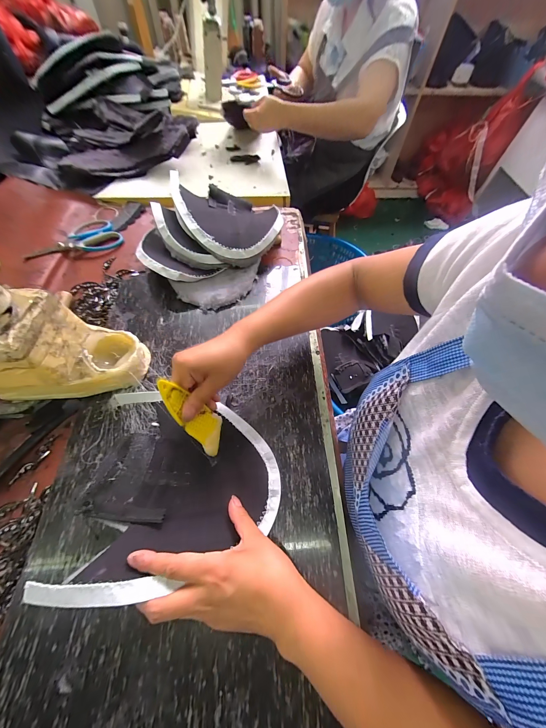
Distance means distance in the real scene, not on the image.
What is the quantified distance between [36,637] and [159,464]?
0.628 ft

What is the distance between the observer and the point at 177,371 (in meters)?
0.27

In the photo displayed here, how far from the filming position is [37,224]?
58.2cm

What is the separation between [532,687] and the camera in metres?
0.13

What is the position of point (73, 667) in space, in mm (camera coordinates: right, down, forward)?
(-195, 297, 245)

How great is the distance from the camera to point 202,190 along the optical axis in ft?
2.23

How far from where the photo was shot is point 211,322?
0.45 metres

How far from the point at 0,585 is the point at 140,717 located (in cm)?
20.6

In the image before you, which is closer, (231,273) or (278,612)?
(278,612)

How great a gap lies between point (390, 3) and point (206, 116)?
57.6cm

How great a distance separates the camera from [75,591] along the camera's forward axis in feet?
0.68

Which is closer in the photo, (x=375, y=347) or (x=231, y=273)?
(x=231, y=273)

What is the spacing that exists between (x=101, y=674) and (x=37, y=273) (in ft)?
2.01

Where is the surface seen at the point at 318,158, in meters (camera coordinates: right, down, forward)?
(0.159, -0.724, 0.884)

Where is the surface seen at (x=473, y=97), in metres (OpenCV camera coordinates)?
(1.303, -1.734, 1.631)

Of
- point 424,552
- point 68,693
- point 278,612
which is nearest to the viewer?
point 424,552

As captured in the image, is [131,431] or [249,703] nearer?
[249,703]

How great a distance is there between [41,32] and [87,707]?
180.4 centimetres

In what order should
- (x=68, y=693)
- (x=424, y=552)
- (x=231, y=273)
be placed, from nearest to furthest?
(x=424, y=552) → (x=68, y=693) → (x=231, y=273)

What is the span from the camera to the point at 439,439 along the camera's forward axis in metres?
0.20

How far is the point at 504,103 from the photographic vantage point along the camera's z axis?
57.02 inches

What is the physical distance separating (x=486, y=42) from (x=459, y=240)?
2435 millimetres

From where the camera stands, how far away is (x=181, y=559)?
231 millimetres
